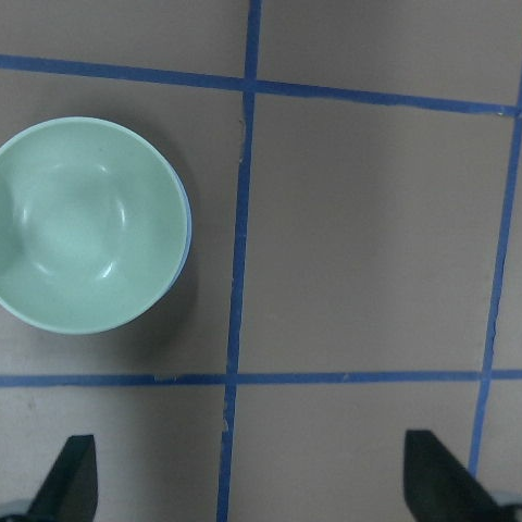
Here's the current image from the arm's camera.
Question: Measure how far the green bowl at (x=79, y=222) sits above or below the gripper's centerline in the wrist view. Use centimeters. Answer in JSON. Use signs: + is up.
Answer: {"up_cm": 6.3}

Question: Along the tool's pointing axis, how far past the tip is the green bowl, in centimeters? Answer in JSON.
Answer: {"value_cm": 22.0}

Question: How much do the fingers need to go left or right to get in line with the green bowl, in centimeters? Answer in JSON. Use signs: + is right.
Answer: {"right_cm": -10.8}

